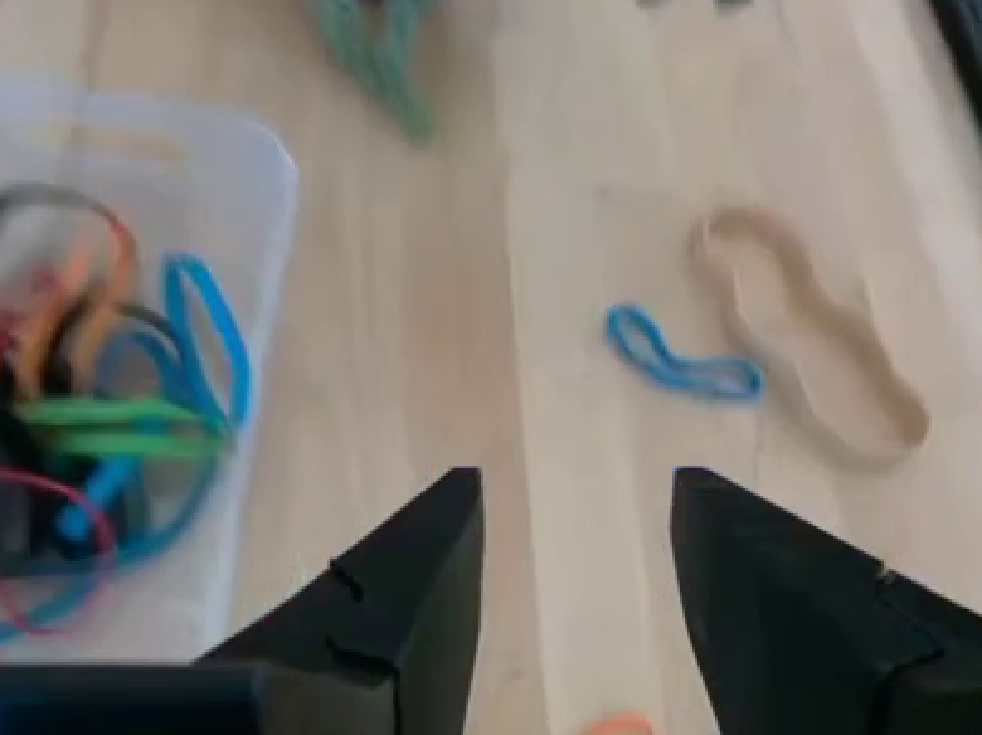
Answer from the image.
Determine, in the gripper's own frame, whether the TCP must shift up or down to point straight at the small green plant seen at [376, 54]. You'd move up.
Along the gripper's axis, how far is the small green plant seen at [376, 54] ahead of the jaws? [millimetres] 324 millimetres.
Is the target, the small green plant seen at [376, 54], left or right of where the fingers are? Left, as far as I can tell.
